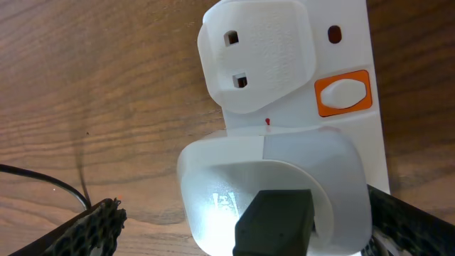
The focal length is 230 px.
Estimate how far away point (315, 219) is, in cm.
6.9
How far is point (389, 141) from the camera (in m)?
0.109
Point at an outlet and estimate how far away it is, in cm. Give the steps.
Location: (254, 39)
Opposite edges: (201, 64), (313, 41)
Size in pixels = √((313 − 201)² + (64 − 41)²) = 114 px
True size ≈ 4.7 cm
Distance from the camera = focal length × true size / size in pixels = 230 × 4.7 / 114 = 9.5 cm
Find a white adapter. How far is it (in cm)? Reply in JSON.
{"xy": [286, 54], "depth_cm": 9.1}
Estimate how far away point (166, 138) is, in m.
0.156
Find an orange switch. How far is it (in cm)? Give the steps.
Location: (359, 75)
Opposite edges: (316, 99), (369, 88)
Size in pixels = √((369 − 316)² + (99 − 88)²) = 54 px
True size ≈ 2.1 cm
Distance from the camera = focal length × true size / size in pixels = 230 × 2.1 / 54 = 8.9 cm
